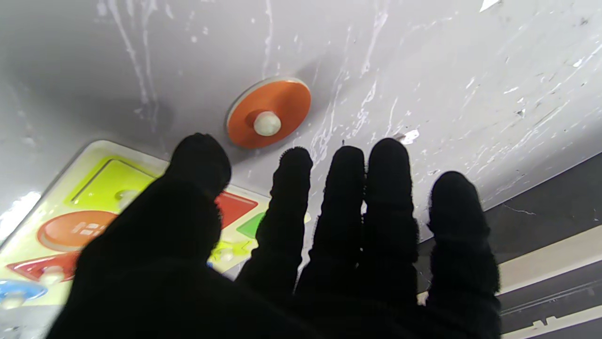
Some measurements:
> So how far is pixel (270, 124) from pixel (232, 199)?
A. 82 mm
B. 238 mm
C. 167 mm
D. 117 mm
A. 82 mm
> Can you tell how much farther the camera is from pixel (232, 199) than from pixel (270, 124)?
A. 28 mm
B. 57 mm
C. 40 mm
B. 57 mm
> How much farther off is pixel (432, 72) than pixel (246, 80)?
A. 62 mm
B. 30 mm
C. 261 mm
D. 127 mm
B. 30 mm
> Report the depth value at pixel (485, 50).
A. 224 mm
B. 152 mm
B. 152 mm
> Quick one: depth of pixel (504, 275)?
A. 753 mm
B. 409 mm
B. 409 mm
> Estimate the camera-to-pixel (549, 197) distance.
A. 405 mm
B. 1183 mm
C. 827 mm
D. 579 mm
A. 405 mm
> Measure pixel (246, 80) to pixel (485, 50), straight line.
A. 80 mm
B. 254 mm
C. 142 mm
C. 142 mm
